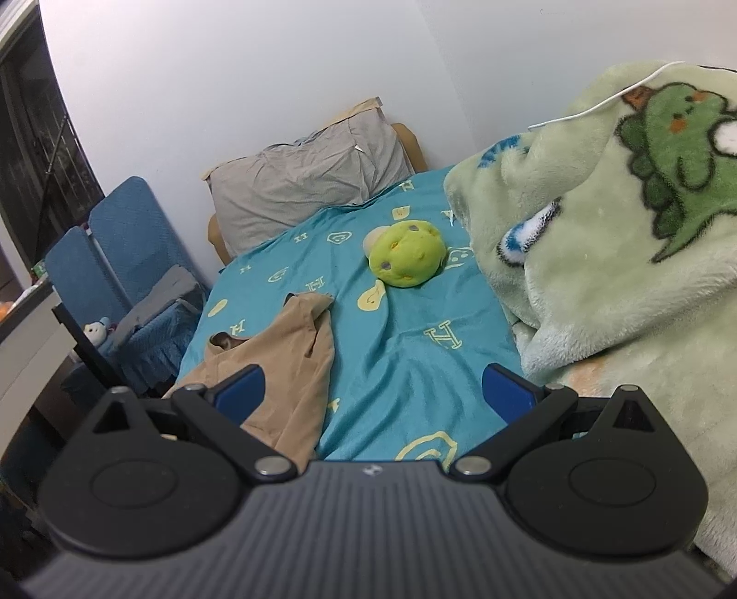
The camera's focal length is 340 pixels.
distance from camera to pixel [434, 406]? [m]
0.345

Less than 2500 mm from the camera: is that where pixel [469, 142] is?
Yes

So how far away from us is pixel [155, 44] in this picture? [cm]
94.2

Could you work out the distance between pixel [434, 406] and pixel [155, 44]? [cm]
163.3

